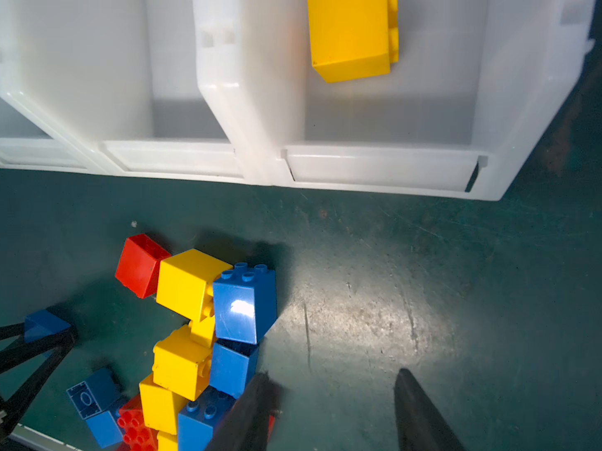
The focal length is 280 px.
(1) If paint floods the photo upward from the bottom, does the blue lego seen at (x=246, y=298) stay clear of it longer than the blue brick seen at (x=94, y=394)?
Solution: yes
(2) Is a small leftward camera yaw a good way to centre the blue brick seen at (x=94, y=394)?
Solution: yes
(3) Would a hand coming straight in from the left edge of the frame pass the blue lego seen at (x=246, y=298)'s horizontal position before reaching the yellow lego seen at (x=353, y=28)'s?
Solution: yes
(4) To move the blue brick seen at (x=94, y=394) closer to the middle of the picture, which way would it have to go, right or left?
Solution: right
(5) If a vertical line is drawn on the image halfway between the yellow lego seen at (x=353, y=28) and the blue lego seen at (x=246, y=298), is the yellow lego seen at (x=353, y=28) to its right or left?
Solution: right
